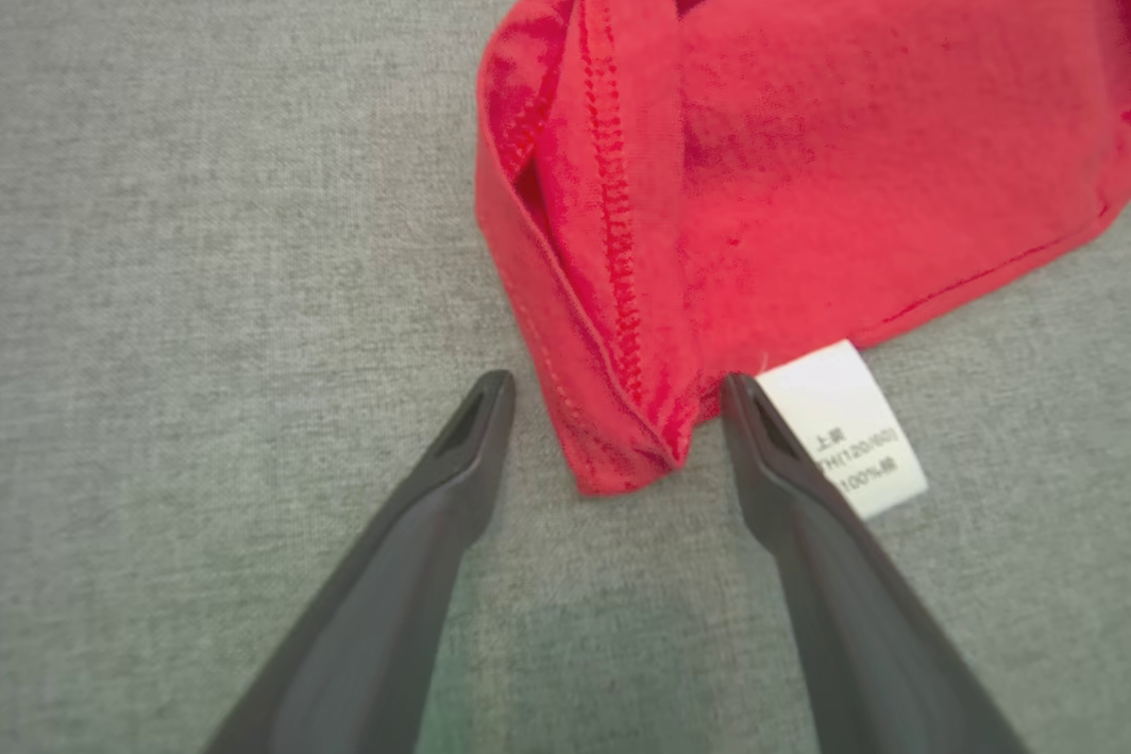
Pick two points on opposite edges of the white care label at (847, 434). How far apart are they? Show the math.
Actual span ≈ 3.2 cm
Endpoints: (802, 357), (890, 507)
Span in pixels = √((890 - 802)² + (507 - 357)²) = 174 px
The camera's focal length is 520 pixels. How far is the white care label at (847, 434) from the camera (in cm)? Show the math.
Distance = focal length × actual span / span in pixels = 520 × 3.2 / 174 = 9.6 cm
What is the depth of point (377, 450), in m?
0.092
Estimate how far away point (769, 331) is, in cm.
10.8
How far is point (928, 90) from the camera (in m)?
0.115
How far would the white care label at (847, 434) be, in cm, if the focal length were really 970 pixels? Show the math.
Distance = focal length × actual span / span in pixels = 970 × 3.2 / 174 = 17.8 cm
